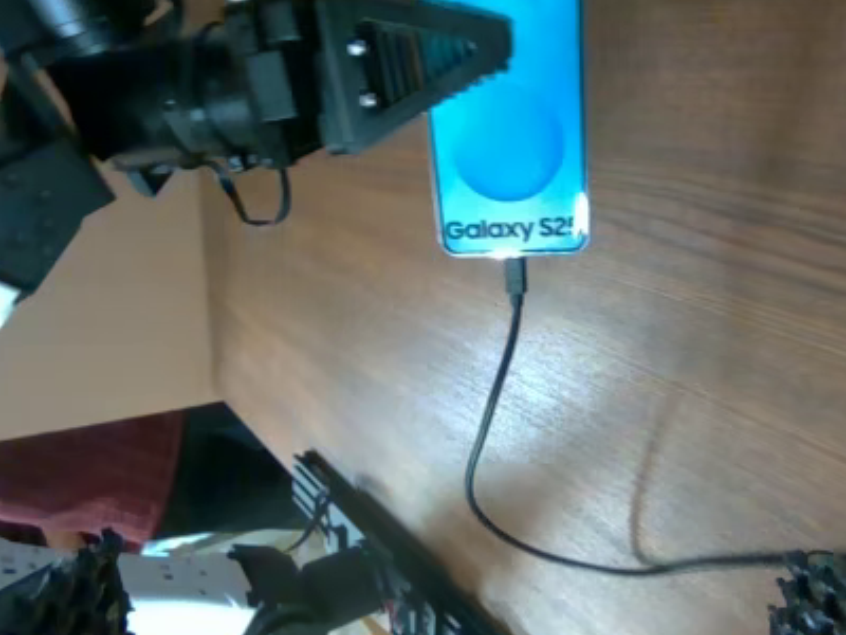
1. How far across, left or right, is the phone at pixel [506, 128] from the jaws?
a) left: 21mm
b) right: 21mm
b)
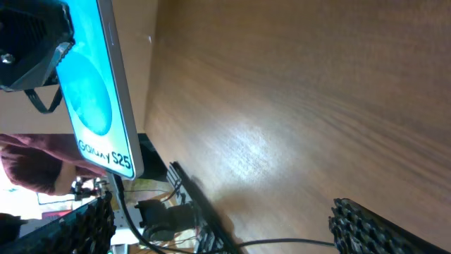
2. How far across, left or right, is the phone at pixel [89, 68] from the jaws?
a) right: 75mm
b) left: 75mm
b)
